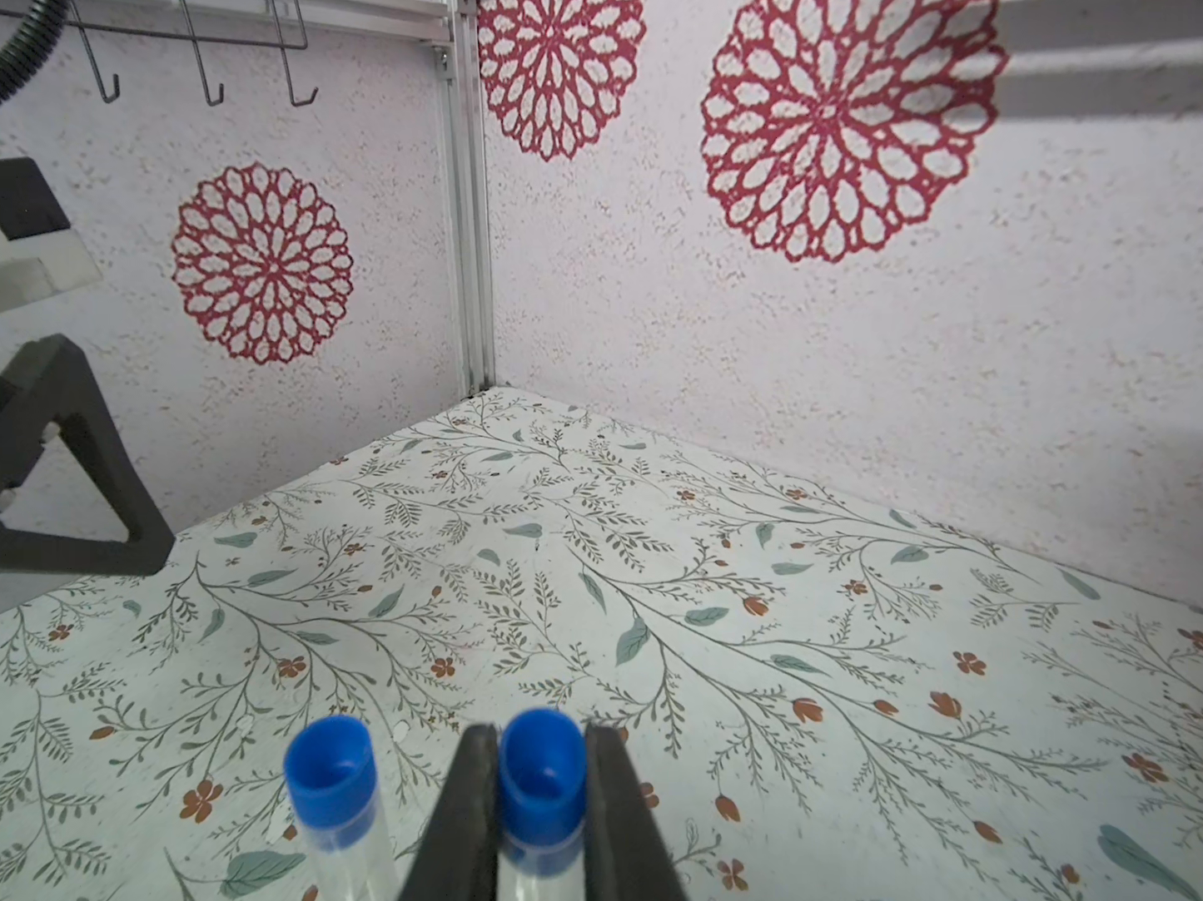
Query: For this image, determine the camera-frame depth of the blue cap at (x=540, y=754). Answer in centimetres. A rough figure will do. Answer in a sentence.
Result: From the viewpoint of this photo, the blue cap at (x=540, y=754) is 8 cm away.
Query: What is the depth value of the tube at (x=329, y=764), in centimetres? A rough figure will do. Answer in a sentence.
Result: The camera sees the tube at (x=329, y=764) at a depth of 11 cm.
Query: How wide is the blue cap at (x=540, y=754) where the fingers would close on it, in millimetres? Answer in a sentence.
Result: Edge to edge, the blue cap at (x=540, y=754) spans 12 mm.
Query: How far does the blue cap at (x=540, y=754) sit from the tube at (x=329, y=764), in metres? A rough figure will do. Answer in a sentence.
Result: The Euclidean distance from the tube at (x=329, y=764) to the blue cap at (x=540, y=754) measures 0.05 m.
